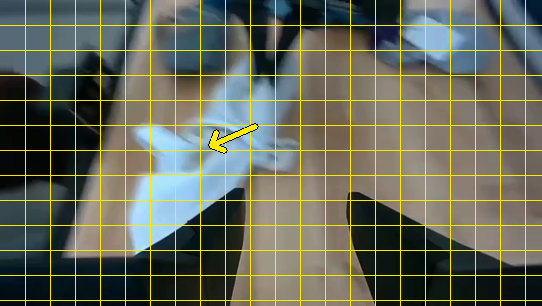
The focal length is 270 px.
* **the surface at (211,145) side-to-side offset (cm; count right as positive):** -5.9
